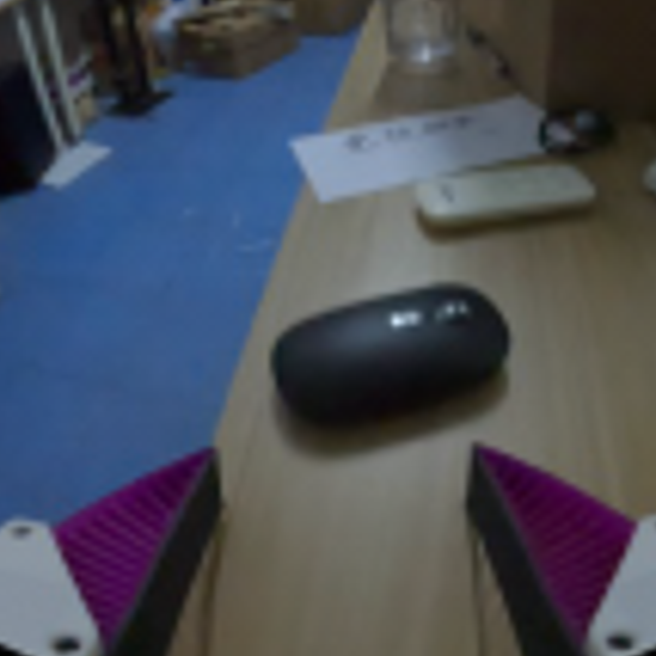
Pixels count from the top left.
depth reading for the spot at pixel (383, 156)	370 millimeters
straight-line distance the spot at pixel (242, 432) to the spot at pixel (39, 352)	1220 millimeters
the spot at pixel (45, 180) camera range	1819 millimeters
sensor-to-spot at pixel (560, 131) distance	372 millimeters
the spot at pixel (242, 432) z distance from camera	226 millimeters
